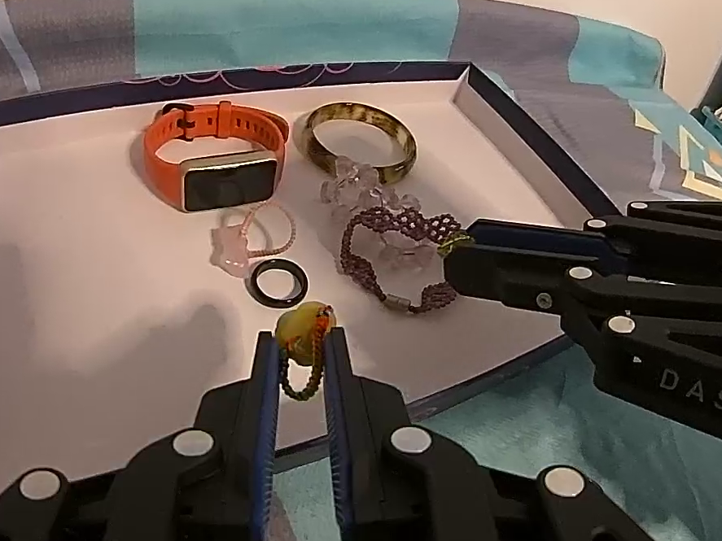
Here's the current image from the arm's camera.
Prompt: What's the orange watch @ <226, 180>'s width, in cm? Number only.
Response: 6.1

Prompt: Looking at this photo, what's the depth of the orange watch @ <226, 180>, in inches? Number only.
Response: 8.2

